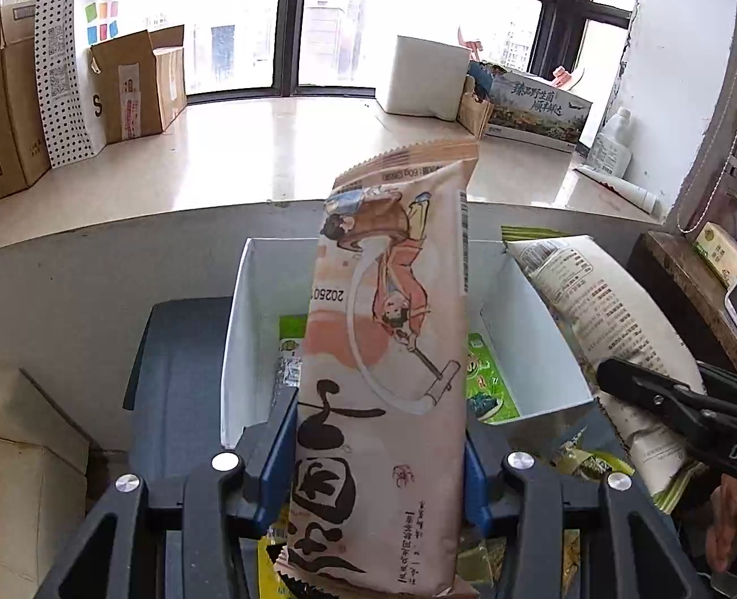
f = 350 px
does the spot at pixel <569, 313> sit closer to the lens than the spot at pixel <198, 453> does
Yes.
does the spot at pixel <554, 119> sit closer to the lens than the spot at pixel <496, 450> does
No.
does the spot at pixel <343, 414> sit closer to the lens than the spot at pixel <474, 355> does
Yes.
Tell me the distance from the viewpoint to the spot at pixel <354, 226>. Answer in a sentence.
The range from the camera to the spot at pixel <354, 226> is 12.2 cm.
